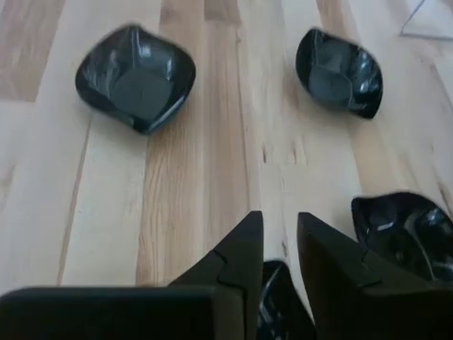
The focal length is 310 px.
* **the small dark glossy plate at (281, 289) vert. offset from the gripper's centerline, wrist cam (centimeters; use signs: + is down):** 8.0
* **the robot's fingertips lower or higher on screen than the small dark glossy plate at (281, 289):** higher
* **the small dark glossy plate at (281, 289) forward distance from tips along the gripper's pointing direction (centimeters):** 5.7
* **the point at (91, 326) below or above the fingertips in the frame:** below
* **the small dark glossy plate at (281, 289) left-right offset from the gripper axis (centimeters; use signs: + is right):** 0.8
